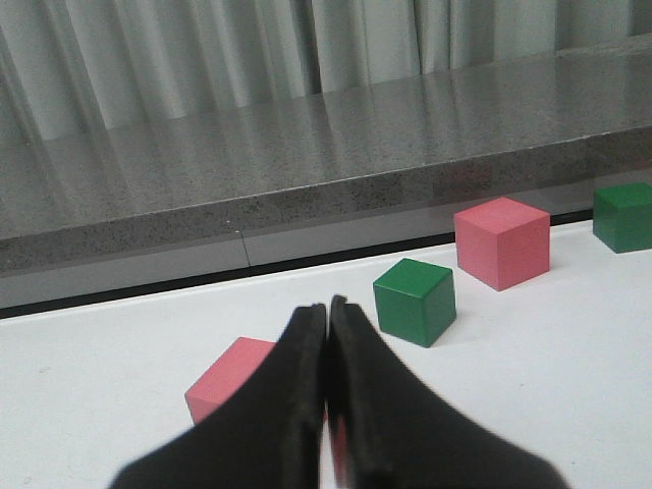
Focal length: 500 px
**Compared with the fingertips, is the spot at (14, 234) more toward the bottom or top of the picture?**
top

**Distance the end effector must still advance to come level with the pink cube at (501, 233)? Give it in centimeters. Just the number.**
30.7

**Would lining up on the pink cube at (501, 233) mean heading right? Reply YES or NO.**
YES

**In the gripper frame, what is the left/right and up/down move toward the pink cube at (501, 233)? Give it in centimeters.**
right 15.7, then down 8.9

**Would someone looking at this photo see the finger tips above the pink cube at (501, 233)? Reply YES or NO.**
NO

